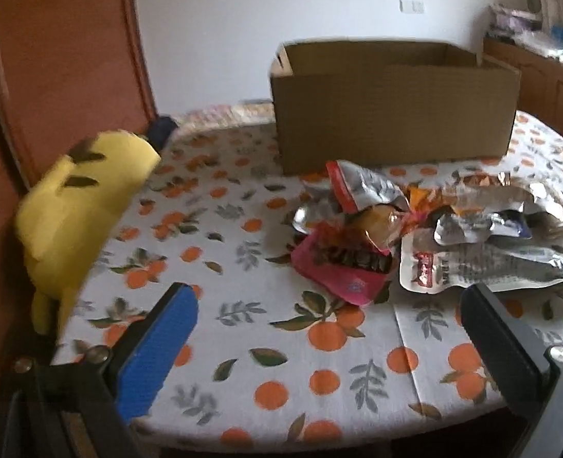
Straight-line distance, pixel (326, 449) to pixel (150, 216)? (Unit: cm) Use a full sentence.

A straight line from pixel (326, 449) to pixel (150, 216) would be 29.5 cm long.

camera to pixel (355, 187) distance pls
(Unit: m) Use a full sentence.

Pixel (355, 187) appears at a camera distance of 0.276 m.

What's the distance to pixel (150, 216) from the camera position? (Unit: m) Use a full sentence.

In camera coordinates, pixel (150, 216) has a depth of 0.345 m.

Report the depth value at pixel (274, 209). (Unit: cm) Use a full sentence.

From where the picture was taken, pixel (274, 209) is about 32.7 cm away.

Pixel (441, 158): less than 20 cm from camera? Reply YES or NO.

NO

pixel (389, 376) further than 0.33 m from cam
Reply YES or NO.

NO

